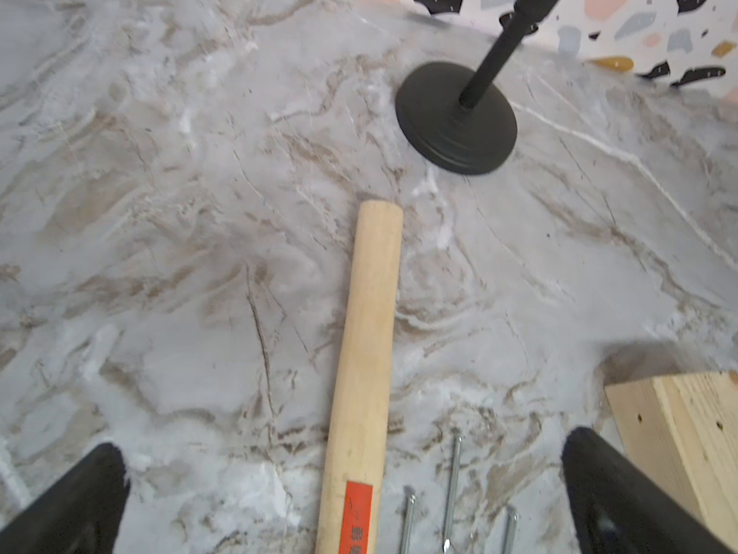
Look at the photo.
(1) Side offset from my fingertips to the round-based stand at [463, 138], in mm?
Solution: 113 millimetres right
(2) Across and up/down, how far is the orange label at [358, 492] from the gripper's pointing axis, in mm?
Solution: 16 millimetres right / 128 millimetres down
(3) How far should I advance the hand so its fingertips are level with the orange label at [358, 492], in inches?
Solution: 2.9 inches
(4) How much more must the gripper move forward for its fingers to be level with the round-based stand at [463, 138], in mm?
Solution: 281 millimetres
